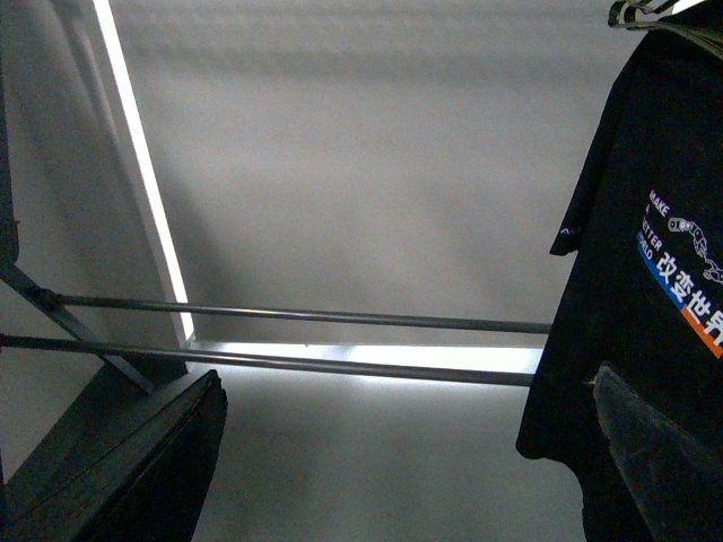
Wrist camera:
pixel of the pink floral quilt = No pink floral quilt in this image
pixel of the shirt = (644, 282)
